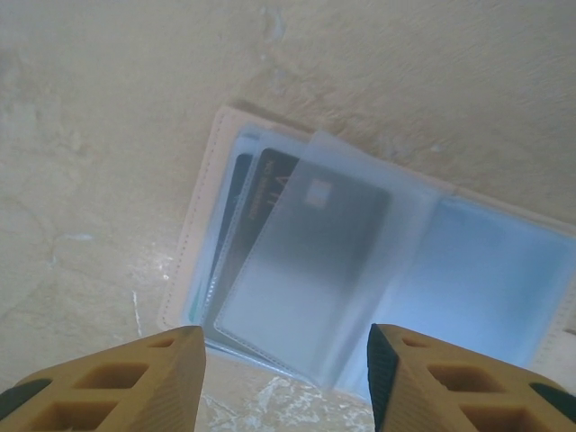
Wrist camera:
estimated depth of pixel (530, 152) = 5.4in
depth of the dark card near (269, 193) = 5.9in
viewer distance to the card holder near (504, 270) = 5.6in
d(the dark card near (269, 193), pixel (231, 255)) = 1.3in
